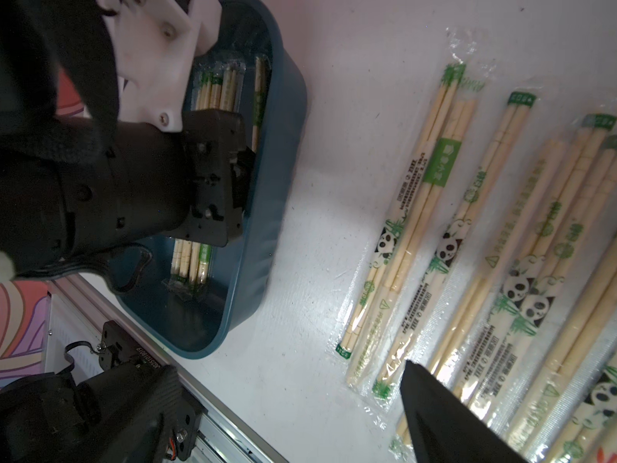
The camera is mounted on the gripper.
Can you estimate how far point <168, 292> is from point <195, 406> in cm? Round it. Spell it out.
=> twelve centimetres
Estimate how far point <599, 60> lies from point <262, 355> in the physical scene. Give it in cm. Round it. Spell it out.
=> twenty-nine centimetres
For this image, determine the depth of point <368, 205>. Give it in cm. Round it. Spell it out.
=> twenty centimetres
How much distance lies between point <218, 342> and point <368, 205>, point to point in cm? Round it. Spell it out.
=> fourteen centimetres
